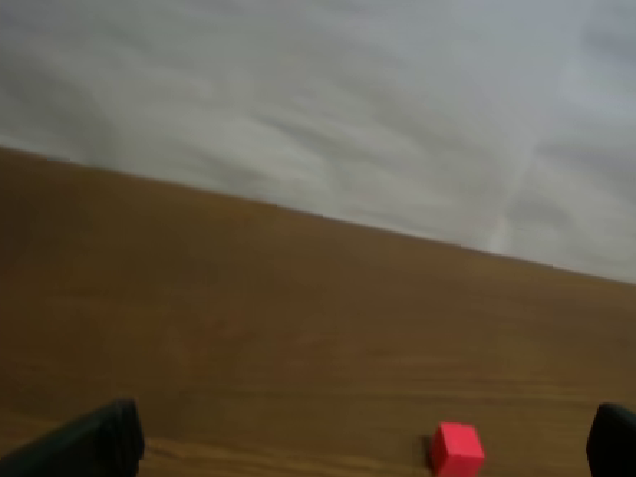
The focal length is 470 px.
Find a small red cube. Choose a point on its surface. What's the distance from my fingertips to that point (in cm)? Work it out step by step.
Where the fingertips would meet: pixel (360, 432), depth ~ 9.6 cm
Small red cube: pixel (457, 451), depth ~ 30.3 cm
Forward = object depth - fingertip depth = 30.3 - 9.6 = 20.7 cm
Right of the fingertips ~ 6.4 cm
Down from the fingertips ~ 8.9 cm
Distance = sqrt(forward**2 + right**2 + down**2) = sqrt(20.7**2 + 6.4**2 + 8.9**2) = 23.4 cm
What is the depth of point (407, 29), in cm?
53.9
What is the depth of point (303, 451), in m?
0.305
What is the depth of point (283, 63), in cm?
55.2
